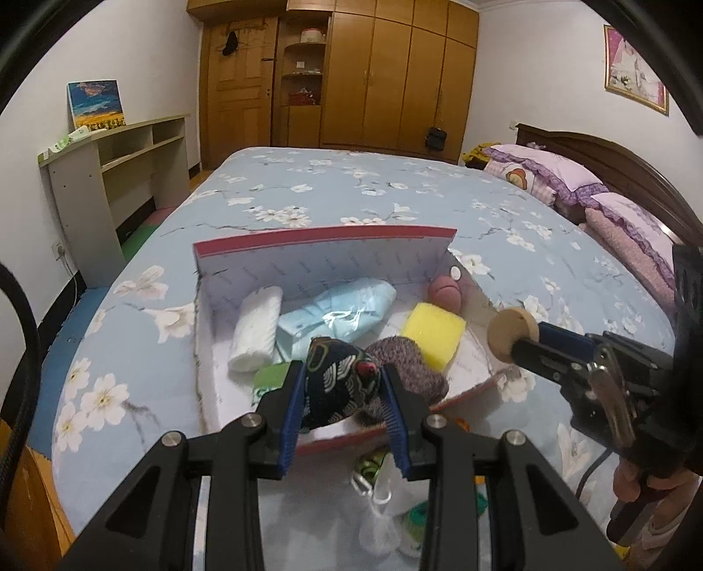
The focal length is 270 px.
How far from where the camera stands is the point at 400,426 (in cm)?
7.4

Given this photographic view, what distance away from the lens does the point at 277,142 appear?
2.675 meters

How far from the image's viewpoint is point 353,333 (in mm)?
245

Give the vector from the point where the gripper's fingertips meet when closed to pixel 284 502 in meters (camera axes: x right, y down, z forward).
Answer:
(-0.040, 0.112, 0.022)

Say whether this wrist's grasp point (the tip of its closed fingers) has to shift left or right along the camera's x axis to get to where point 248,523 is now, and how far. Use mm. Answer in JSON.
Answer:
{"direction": "left", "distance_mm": 19}

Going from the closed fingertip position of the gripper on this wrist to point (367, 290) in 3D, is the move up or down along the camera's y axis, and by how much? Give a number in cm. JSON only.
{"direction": "up", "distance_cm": 4.4}

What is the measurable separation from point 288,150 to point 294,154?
0.428ft

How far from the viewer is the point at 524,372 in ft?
0.822

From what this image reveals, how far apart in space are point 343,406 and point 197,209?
54.5 centimetres

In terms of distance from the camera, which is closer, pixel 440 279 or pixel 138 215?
pixel 440 279

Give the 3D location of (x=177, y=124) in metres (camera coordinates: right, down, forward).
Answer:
(-1.158, -1.247, 1.353)

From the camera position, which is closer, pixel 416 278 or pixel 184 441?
pixel 184 441

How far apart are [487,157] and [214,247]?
89.33 inches

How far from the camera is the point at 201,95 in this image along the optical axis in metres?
2.158

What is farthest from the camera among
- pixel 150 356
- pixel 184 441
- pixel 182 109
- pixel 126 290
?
pixel 182 109

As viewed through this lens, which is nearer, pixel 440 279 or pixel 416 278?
pixel 440 279

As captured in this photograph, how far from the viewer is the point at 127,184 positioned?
1.248 meters

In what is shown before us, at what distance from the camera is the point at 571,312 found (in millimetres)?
357

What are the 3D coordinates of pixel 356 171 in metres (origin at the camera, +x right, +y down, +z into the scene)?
(0.053, -0.420, 0.808)

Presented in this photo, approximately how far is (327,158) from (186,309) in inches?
36.33

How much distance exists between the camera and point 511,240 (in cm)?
55.0

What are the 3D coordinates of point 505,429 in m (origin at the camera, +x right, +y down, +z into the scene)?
(0.163, 0.128, 0.206)

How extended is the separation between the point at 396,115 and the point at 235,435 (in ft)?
9.779

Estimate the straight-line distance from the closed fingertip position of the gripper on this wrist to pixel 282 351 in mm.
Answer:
109

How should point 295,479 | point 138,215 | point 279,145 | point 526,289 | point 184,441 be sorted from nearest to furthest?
point 184,441
point 295,479
point 526,289
point 138,215
point 279,145

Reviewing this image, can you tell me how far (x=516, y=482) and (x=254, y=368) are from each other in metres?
0.208

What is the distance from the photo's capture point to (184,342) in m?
0.230
